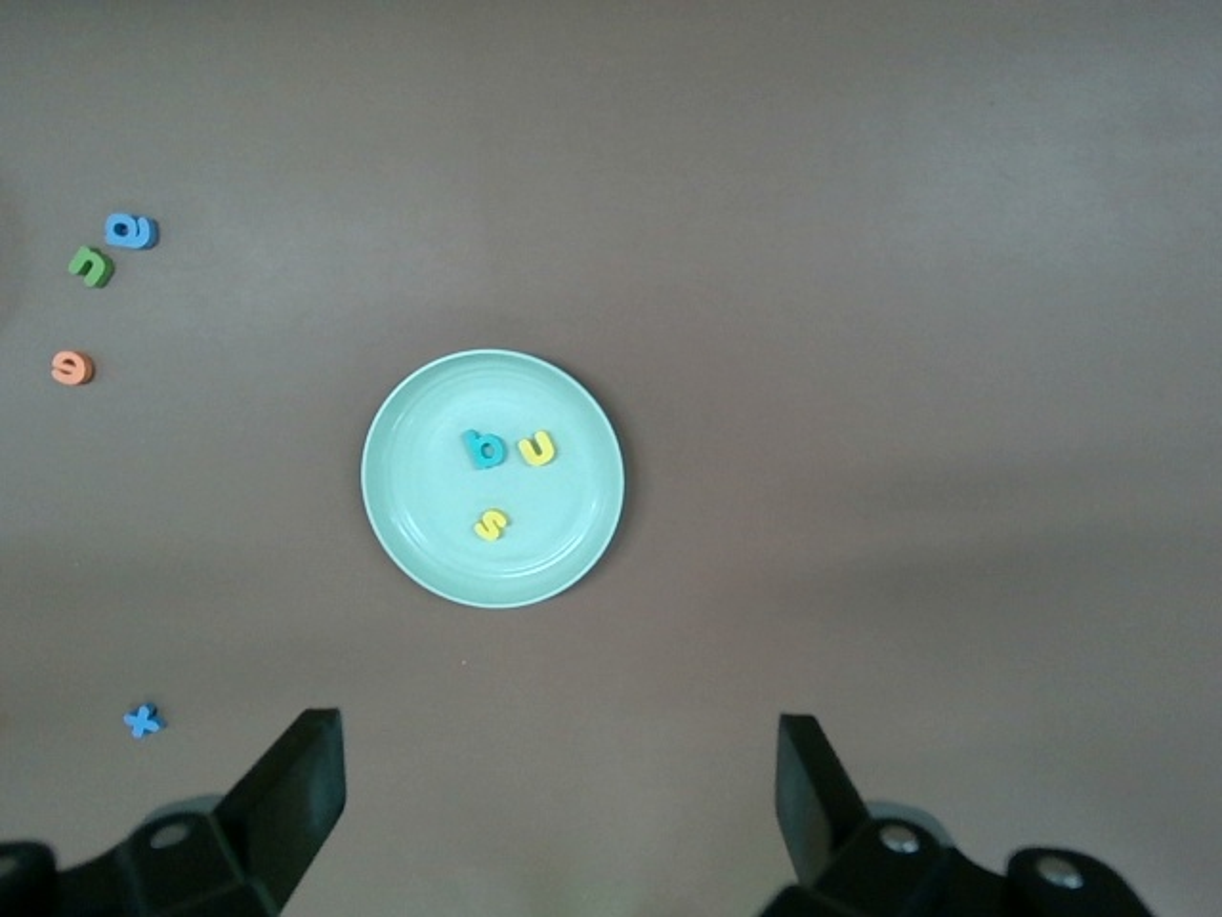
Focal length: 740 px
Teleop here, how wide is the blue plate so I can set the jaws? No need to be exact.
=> 197 mm
